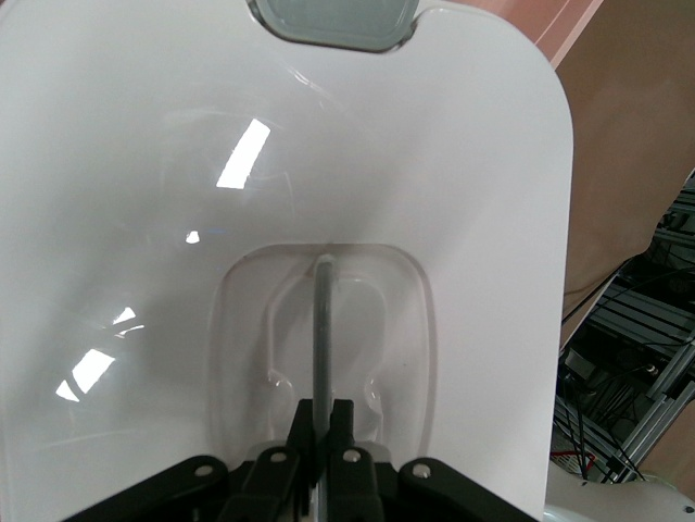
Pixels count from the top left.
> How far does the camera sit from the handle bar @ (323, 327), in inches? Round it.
7
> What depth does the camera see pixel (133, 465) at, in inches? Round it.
7
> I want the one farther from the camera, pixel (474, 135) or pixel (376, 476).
pixel (474, 135)
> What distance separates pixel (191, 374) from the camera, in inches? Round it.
8
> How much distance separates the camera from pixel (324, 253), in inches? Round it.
8
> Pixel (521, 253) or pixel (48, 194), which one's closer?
pixel (48, 194)
